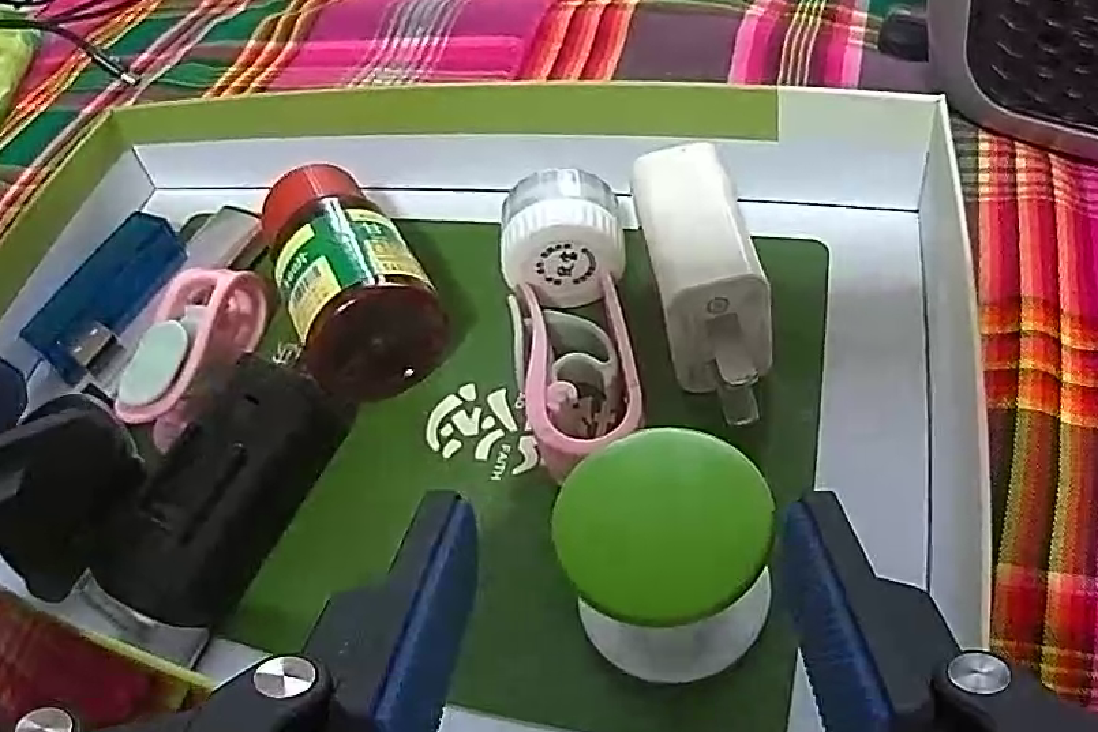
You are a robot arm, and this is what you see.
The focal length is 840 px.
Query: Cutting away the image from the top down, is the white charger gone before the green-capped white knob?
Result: yes
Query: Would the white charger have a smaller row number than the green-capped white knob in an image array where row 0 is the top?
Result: yes
